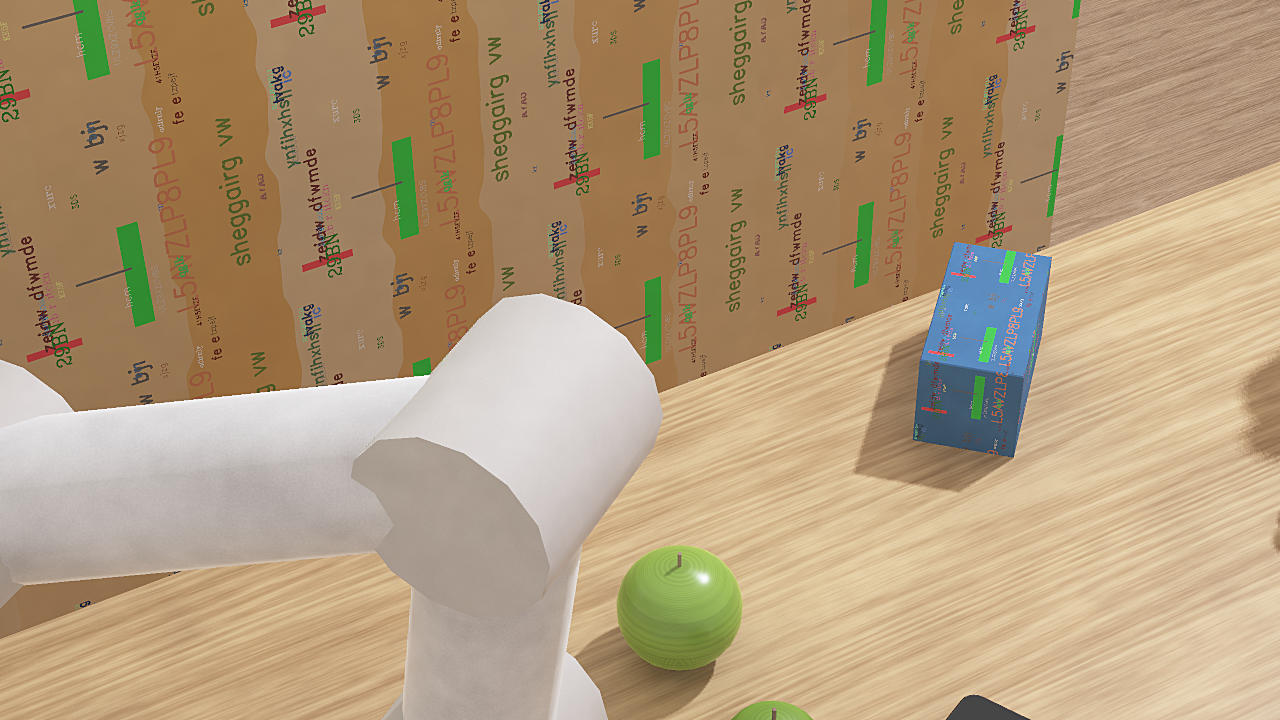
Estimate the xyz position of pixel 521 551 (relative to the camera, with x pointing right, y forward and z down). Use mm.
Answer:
(-51, 992, 82)

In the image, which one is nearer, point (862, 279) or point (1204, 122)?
point (862, 279)

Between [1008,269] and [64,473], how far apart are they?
29.84 inches

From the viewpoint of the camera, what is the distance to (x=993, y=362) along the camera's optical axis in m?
1.511

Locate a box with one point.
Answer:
(981, 349)

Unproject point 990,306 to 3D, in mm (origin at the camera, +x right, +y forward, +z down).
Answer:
(236, 1556, -36)

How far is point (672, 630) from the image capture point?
1.357m

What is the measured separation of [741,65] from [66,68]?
0.569 m

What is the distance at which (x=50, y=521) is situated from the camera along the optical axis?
1038 millimetres

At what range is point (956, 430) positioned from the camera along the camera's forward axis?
5.062ft

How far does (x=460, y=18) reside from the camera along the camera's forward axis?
5.652 feet

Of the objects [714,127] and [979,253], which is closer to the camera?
[979,253]

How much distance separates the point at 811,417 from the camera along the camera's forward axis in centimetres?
157.8

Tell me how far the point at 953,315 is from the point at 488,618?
57.9 cm

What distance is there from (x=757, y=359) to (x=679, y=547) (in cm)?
27.0

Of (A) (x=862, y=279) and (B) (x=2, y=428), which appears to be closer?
(B) (x=2, y=428)

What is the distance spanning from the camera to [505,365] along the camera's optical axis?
3.328 feet

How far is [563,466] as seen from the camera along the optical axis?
0.996 metres
